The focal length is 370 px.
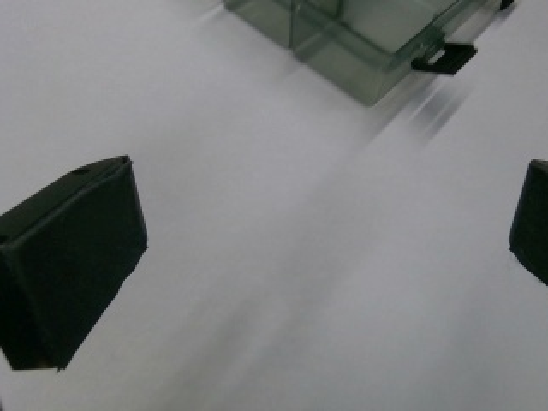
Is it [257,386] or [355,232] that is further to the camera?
[355,232]

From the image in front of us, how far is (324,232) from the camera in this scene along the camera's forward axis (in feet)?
0.596

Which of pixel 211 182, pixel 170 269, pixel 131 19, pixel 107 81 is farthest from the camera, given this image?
pixel 131 19

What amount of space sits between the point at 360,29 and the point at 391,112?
65 mm

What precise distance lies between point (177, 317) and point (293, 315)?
50 millimetres

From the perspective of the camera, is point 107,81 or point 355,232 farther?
point 107,81

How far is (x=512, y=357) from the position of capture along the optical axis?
156 millimetres

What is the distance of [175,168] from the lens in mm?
196

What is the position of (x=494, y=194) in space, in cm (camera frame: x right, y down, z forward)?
(12.0, -0.6, 19.3)

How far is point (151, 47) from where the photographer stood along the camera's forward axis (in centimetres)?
23.4

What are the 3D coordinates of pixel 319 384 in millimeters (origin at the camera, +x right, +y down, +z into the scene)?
(19, 73, 151)

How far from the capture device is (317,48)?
0.695 ft

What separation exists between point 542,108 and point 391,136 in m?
0.105

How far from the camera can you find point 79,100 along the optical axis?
21.4cm

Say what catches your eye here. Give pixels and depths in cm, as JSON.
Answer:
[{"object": "latch", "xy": [444, 59], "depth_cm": 19.5}]

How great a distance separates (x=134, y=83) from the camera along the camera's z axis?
221 millimetres

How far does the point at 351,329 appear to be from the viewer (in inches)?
6.32

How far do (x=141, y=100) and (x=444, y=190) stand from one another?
0.175 m
